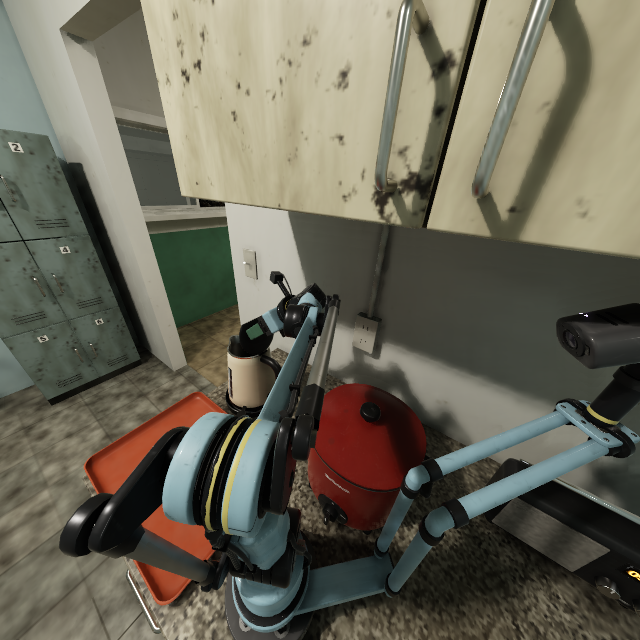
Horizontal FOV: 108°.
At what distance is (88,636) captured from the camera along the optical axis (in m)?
0.888

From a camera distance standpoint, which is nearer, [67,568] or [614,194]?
[614,194]

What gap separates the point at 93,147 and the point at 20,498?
1971mm

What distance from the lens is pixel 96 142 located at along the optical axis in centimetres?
129.8

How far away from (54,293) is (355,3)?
7.303ft

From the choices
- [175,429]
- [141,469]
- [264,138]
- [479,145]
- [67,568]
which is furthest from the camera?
[67,568]

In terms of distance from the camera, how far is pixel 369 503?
0.424 meters

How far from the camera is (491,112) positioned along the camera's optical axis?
19.5 cm

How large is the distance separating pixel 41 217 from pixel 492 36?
7.233ft

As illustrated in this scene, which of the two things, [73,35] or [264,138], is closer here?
[264,138]

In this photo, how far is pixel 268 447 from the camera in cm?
15.0

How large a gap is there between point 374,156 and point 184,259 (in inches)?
110.60

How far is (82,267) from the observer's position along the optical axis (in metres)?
1.610

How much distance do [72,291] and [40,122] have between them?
110.7 centimetres

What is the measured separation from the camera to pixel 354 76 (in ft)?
0.787

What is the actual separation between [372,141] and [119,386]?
2.523 metres

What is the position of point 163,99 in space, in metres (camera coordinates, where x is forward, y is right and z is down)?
(0.412, -0.277, -0.390)

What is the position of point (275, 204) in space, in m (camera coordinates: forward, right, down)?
(0.359, -0.069, -0.178)

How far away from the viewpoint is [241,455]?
0.468ft

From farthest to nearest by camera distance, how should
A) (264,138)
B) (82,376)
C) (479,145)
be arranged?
1. (82,376)
2. (264,138)
3. (479,145)

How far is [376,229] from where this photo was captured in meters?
0.600

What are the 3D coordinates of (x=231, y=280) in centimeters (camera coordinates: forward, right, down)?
(314.5, -119.3, -53.3)

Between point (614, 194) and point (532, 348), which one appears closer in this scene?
point (614, 194)
